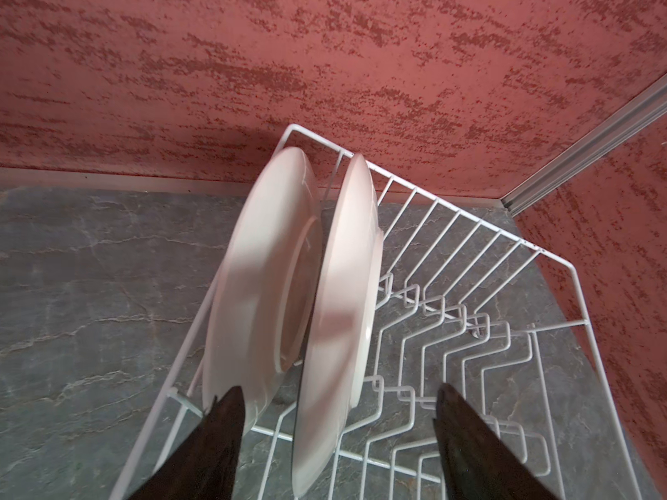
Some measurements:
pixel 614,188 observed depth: 44.0 centimetres.
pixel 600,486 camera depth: 33.1 centimetres.
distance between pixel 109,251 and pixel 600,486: 57.7 centimetres.
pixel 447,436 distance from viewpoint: 8.1 centimetres.
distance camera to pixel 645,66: 34.2 centimetres.
